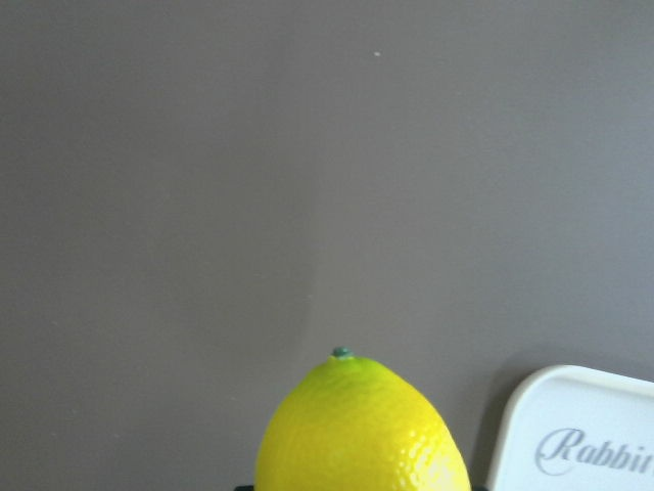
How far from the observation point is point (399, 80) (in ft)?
0.826

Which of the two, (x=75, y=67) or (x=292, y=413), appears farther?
(x=75, y=67)

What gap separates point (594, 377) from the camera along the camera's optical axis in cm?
26.1

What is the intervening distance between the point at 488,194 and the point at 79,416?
0.236 metres

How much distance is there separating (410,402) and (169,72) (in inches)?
7.56

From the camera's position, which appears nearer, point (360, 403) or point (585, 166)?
point (360, 403)

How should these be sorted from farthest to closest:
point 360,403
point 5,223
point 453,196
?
point 453,196 → point 5,223 → point 360,403

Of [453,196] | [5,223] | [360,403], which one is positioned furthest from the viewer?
[453,196]

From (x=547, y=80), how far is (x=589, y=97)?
2.8 centimetres

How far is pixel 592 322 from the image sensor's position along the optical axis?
10.68 inches

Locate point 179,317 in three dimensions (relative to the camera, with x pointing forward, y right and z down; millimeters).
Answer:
(233, -73, 34)

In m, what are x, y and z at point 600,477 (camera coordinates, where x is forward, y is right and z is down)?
(0.269, 0.155, 0.130)

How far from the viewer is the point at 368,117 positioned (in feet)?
0.818

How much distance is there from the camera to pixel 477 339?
260 millimetres

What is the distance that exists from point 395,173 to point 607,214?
12.9cm

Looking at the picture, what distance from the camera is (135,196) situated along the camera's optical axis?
0.230m

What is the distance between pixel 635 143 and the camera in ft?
0.909

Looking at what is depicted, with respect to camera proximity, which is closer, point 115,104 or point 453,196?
point 115,104

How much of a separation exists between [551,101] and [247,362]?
21.9 cm

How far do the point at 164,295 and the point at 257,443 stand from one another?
8.8cm

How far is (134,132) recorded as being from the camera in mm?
230

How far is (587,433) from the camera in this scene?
268 millimetres

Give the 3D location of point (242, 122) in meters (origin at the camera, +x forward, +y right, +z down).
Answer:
(0.238, -0.042, -0.063)
